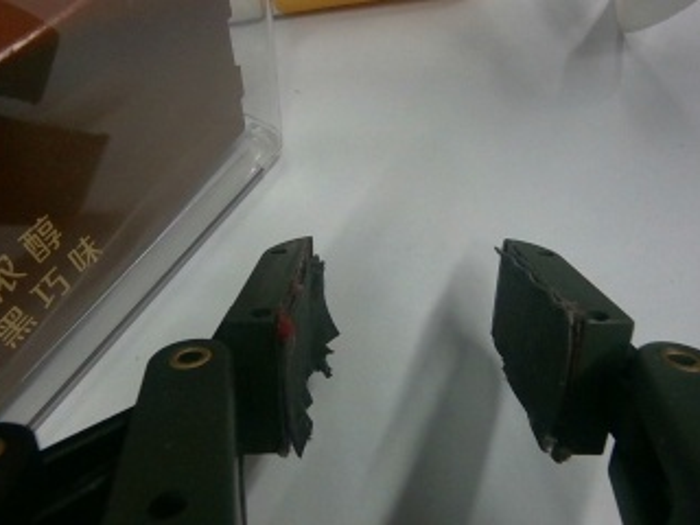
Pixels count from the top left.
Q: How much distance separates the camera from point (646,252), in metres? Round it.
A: 0.13 metres.
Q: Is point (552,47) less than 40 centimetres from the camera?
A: Yes.
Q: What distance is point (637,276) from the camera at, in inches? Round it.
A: 5 inches.
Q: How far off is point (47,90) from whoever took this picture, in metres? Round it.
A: 0.08 metres.
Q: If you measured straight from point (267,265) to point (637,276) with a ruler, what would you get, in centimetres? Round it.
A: 10 centimetres.
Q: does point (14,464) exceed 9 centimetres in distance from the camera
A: No.
